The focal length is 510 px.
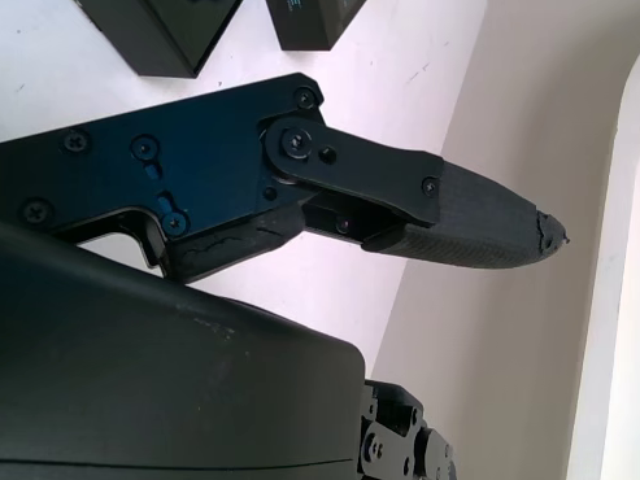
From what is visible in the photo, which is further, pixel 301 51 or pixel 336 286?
pixel 336 286

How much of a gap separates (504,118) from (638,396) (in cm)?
56.4

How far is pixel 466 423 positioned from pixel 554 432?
13.4 centimetres

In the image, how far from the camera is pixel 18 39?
20.3cm

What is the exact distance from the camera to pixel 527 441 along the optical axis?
802mm

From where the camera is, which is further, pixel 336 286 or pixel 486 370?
pixel 486 370

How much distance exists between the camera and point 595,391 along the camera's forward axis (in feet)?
2.421

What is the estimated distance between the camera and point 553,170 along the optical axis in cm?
97.2

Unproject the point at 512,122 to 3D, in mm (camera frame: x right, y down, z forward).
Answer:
(393, -241, 1026)

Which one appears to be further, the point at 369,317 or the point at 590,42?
the point at 590,42

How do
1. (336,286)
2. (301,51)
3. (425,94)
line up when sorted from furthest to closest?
1. (425,94)
2. (336,286)
3. (301,51)

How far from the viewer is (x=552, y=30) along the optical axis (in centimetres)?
105.3

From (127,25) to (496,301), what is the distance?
793 millimetres

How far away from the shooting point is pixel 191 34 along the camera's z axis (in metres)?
0.234

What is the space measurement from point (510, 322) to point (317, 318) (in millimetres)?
470

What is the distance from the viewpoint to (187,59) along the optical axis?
235 mm

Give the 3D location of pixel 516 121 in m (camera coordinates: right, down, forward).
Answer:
(0.400, -0.243, 1.023)

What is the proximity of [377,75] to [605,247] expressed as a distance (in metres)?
0.512

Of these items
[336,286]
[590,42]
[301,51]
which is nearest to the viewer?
[301,51]

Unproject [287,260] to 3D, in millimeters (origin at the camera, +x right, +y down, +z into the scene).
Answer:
(-28, 17, 448)

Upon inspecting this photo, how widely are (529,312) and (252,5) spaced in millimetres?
725

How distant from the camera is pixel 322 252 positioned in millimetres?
517

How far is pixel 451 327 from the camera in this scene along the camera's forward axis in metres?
0.873
